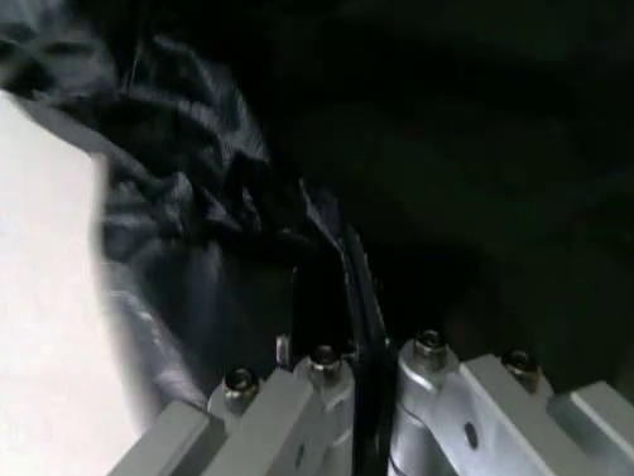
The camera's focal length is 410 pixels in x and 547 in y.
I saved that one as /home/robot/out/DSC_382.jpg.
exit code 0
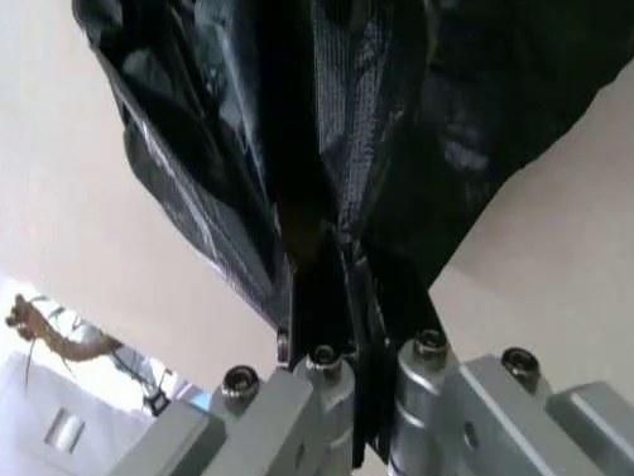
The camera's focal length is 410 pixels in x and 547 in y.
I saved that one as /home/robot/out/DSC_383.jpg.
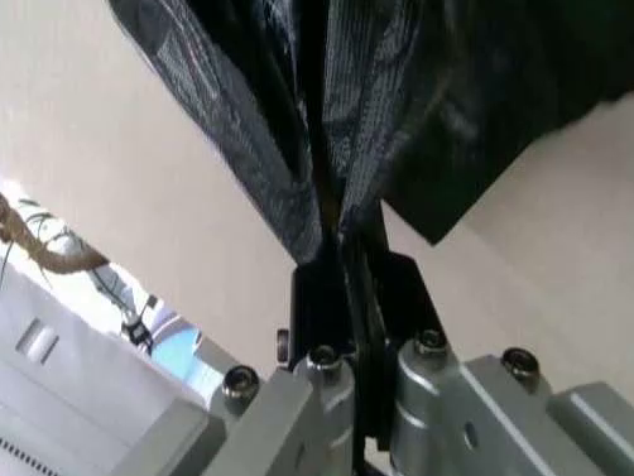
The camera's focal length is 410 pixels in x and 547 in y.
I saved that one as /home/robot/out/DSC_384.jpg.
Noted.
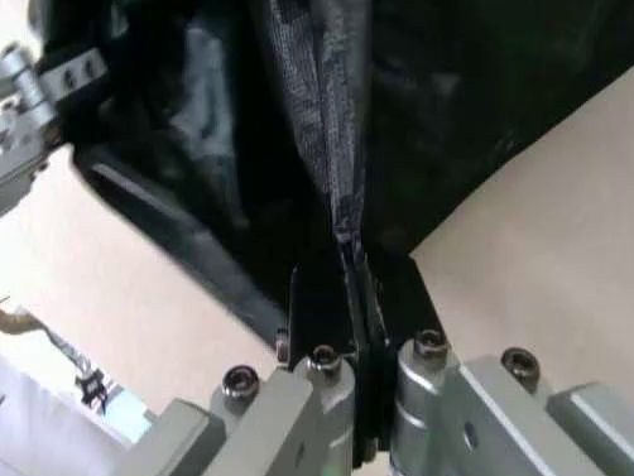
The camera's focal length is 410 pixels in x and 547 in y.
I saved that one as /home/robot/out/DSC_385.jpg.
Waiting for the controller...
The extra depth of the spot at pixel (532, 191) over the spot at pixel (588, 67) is 7.6 centimetres.
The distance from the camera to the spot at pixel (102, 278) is 50.9 centimetres.
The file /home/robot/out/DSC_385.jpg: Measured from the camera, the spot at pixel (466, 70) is 25.0 centimetres away.
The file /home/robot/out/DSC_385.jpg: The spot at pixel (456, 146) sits 26.8 centimetres from the camera.
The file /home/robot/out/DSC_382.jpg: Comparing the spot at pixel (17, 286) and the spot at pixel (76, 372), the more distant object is the spot at pixel (76, 372).
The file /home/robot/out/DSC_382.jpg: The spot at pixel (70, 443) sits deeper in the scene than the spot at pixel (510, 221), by 21.2 centimetres.
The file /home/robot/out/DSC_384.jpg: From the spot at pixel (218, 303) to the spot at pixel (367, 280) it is 45.9 centimetres.
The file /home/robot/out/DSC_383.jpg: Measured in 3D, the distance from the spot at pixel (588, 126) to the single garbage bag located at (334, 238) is 26.4 centimetres.
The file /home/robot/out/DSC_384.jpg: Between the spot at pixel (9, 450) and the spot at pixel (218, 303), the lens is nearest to the spot at pixel (218, 303).
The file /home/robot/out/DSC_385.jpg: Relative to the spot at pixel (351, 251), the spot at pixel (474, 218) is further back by 21.1 centimetres.
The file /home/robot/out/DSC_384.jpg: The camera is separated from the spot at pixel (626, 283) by 34.4 centimetres.
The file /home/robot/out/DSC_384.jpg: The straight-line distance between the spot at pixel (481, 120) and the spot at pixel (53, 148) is 47.4 centimetres.
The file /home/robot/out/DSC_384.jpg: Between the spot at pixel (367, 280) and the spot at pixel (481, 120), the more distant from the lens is the spot at pixel (481, 120).
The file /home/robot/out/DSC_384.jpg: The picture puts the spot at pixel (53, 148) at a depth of 47.9 centimetres.
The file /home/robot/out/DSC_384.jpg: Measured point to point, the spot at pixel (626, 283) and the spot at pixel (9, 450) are 119.4 centimetres apart.
